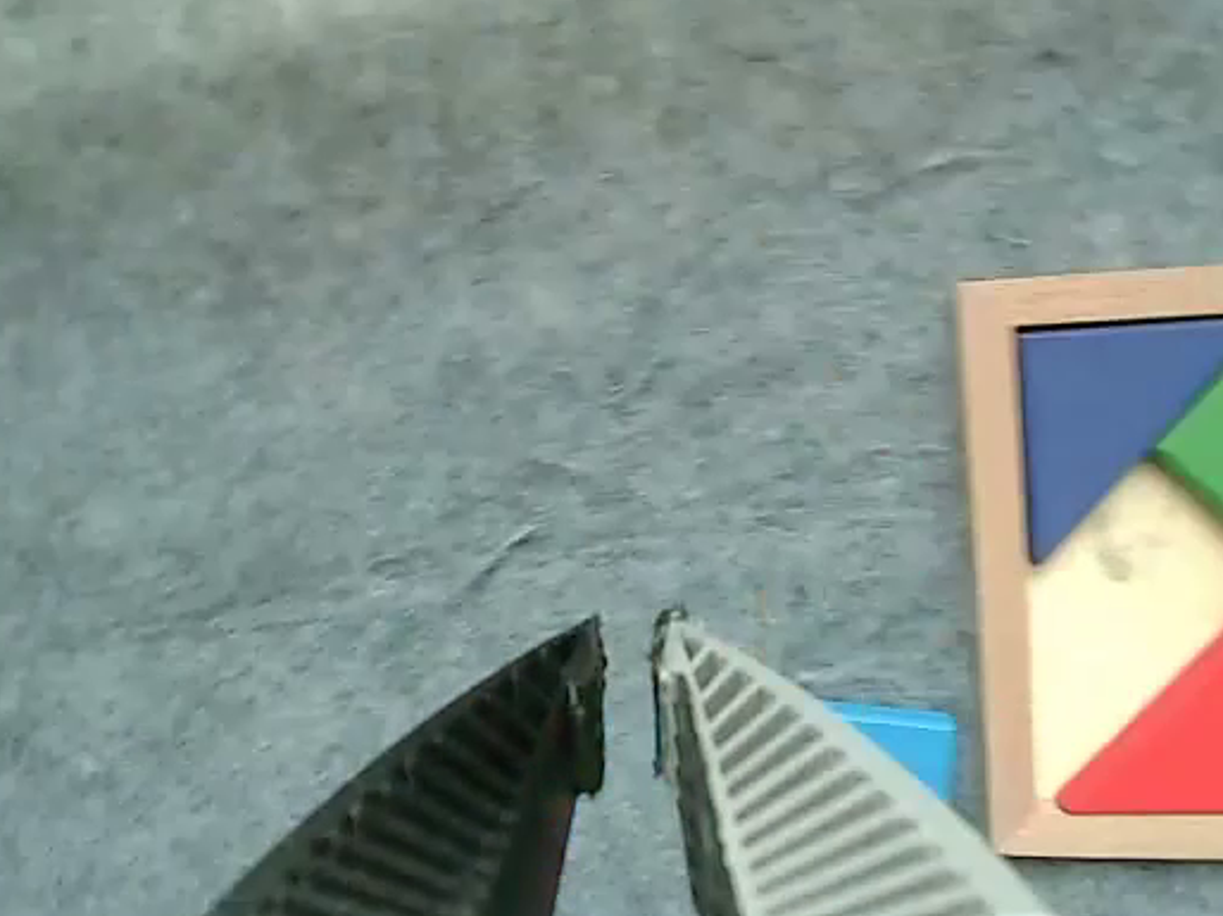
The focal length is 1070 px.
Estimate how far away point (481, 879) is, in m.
0.091
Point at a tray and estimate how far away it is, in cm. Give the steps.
Pixel: (991, 569)
Opposite edges: (1184, 267), (1184, 860)
Apparent size = 860 - 267 = 593 px
Physical size ≈ 12.2 cm
Depth = focal length × physical size / apparent size = 1070 × 12.2 / 593 = 22.0 cm
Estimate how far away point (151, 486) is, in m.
0.251
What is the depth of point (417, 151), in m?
0.236
